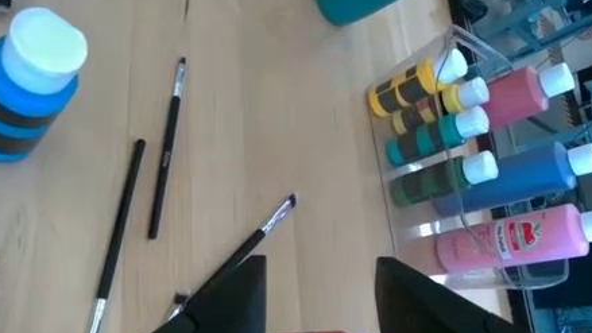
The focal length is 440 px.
Sliding the blue bottle at (540, 171) over to the red bottle at (522, 91) would move it in the image in this vertical direction: up.
For the blue bottle at (540, 171) to be centred across the width of the image, it must move to the left.
The gripper is, relative to the red bottle at (522, 91) in this image, on the left.
